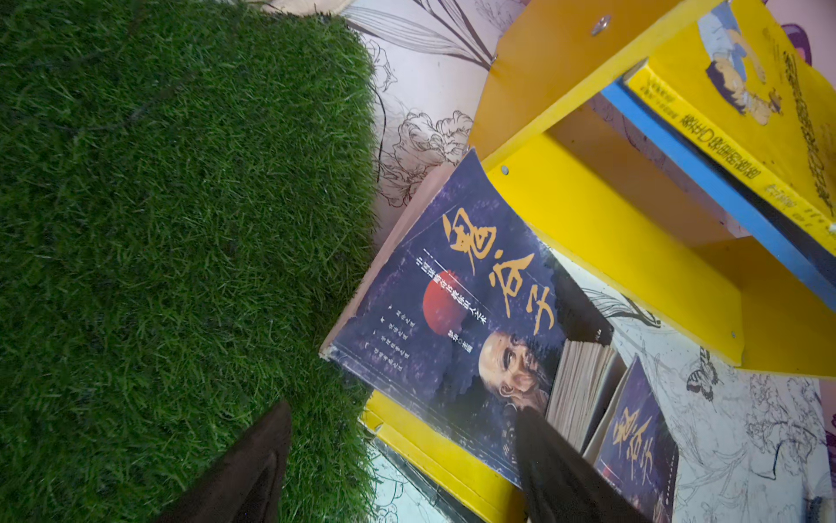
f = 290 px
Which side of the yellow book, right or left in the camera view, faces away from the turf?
Right

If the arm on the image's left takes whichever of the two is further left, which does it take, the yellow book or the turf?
The turf

